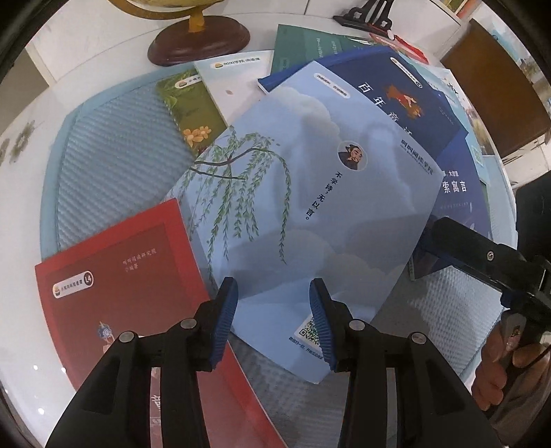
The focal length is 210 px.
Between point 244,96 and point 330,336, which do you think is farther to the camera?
point 244,96

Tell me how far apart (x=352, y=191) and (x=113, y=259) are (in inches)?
6.93

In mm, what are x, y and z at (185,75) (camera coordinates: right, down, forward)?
(-85, -143, 155)

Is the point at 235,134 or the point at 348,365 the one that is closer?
the point at 348,365

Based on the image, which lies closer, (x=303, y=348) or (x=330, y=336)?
(x=330, y=336)

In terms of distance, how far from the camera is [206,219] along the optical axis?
0.435 ft

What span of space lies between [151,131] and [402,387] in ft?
0.734

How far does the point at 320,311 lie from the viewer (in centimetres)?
9.6

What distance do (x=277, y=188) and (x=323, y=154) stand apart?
4.2cm

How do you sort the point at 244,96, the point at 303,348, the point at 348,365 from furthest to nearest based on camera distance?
1. the point at 244,96
2. the point at 303,348
3. the point at 348,365

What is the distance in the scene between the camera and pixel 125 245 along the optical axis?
121 mm

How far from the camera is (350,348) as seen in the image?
6.9 cm

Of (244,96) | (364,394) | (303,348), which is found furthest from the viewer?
(244,96)

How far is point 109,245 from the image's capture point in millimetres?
118

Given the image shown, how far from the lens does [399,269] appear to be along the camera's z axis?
0.469 ft

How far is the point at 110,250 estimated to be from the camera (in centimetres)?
11.8

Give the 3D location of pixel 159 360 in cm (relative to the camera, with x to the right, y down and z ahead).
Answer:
(-4.8, 5.7, 6.6)

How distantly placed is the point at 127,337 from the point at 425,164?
0.241m

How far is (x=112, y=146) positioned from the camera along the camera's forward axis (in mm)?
136

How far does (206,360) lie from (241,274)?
6.7 centimetres

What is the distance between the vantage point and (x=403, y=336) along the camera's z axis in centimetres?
14.1

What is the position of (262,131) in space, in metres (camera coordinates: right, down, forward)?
(-0.009, -0.066, 0.143)

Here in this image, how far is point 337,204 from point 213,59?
185 mm
